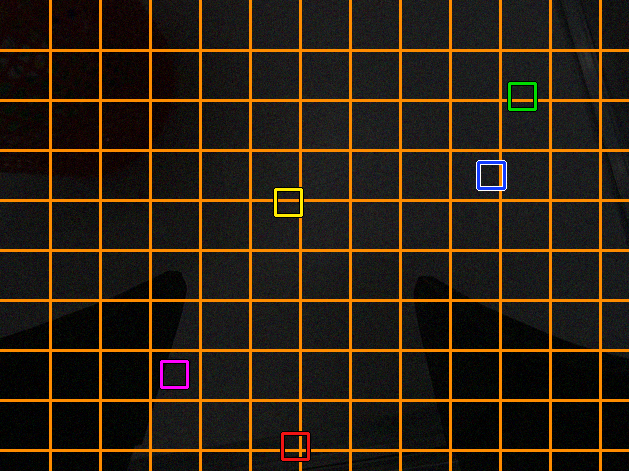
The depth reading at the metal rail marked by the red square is 33.7 cm.
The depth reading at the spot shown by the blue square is 31.2 cm.
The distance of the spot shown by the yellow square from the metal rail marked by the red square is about 21.6 cm.
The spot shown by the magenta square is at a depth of 35.8 cm.
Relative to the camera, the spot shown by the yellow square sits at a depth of 34.1 cm.
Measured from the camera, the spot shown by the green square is 30.9 cm away.
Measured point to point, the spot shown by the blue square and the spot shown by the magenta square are 33.1 cm apart.
